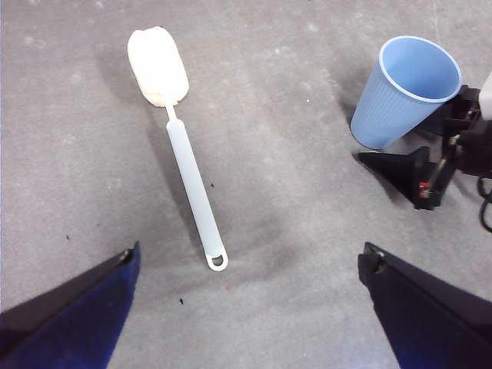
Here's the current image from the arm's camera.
[request] Would nudging the camera rightward bring the ribbed blue cup closer to the middle of the view?
[reply] Yes.
[request] Would the ribbed blue cup have to move leftward in the picture to reach its centre?
[reply] Yes.
